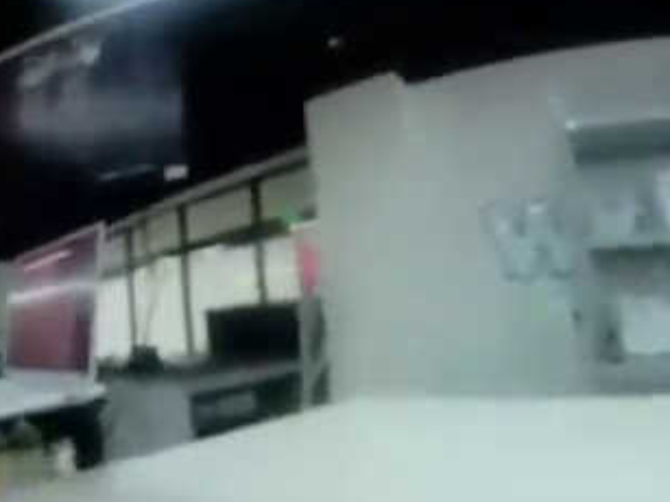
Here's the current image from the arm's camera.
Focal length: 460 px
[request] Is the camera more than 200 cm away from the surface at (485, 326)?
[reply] yes
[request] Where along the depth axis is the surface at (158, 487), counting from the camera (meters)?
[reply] 0.517 m
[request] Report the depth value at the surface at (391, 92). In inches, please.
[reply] 121.8 in
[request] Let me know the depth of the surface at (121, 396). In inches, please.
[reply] 87.8 in
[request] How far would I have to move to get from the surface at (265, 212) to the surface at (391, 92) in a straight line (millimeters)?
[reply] 1636 mm
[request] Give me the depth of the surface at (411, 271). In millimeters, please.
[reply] 2918 mm
